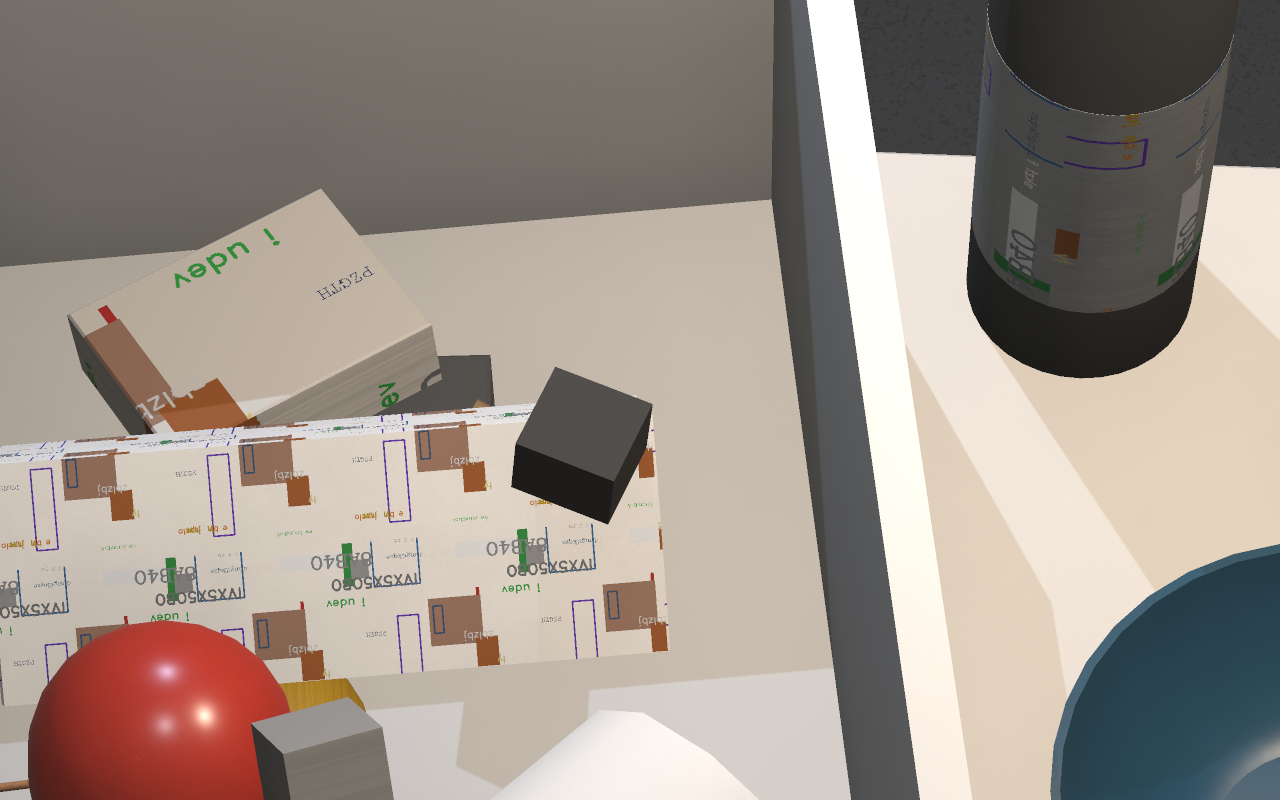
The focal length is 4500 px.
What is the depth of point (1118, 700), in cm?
139.6
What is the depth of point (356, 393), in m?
1.412
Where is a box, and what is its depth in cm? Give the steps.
Pixel: (259, 331)
Opposite edges: (117, 416), (393, 278)
Size in the image = √((393 - 117)² + (416 - 278)²) = 309 px
Physical size ≈ 9.7 cm
Distance from the camera = focal length × physical size / size in the image = 4500 × 9.7 / 309 = 141.3 cm
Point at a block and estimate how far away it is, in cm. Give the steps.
Pixel: (581, 445)
Opposite edges: (558, 504), (604, 385)
Size in the image = √((604 - 558)² + (504 - 385)²) = 128 px
Physical size ≈ 3.6 cm
Distance from the camera = focal length × physical size / size in the image = 4500 × 3.6 / 128 = 126.6 cm
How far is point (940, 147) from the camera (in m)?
2.432
